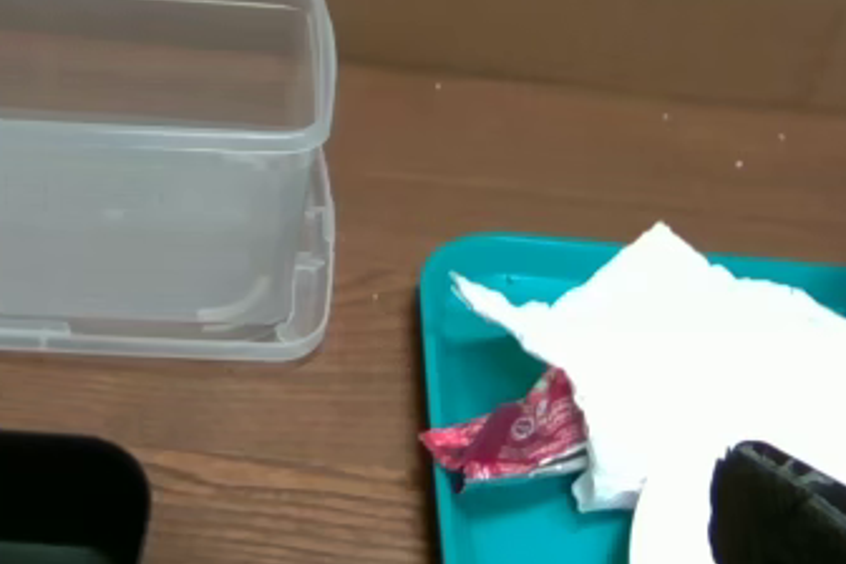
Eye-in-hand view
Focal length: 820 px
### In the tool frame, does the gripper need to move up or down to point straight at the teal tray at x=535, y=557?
down

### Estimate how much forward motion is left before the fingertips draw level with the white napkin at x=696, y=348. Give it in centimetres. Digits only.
20.2

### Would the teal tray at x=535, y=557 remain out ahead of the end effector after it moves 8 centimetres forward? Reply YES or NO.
YES

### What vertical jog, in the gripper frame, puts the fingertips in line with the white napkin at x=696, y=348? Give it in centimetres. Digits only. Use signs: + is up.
-13.7

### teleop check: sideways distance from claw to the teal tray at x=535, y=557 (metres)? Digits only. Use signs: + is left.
-0.068

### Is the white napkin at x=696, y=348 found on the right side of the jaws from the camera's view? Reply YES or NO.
YES

